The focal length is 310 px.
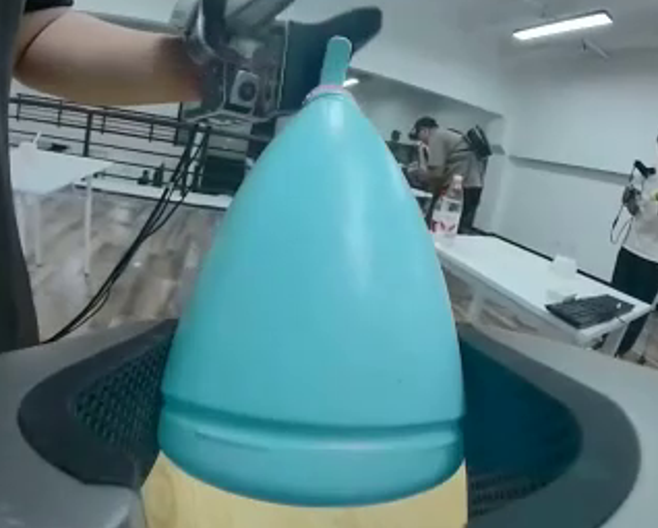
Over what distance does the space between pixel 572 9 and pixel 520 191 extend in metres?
3.794

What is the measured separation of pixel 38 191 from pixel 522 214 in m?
7.503

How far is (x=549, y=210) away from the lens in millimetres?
5587

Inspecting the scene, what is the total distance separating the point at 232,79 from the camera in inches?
11.37

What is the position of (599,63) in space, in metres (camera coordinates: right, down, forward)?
(4.945, -3.140, 3.861)

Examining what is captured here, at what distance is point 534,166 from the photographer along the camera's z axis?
226.34 inches

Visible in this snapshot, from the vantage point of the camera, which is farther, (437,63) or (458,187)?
(437,63)

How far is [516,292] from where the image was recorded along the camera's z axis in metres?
1.226

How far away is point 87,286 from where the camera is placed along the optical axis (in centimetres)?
224.8

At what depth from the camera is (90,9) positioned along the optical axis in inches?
112.60

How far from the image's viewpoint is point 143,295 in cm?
241.6

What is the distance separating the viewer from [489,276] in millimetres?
1370

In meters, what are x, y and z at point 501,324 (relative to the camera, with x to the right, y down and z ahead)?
(1.751, 0.682, 3.144)

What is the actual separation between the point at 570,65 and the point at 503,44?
1442 millimetres

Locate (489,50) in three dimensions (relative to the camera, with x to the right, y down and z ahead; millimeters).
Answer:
(3440, -4149, 5096)

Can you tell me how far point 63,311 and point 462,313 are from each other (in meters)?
3.499

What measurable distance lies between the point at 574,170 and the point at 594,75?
5.908 feet

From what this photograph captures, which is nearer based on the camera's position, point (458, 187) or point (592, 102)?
point (458, 187)

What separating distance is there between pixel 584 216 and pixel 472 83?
337.3cm

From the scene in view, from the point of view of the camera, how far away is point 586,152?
14.906ft
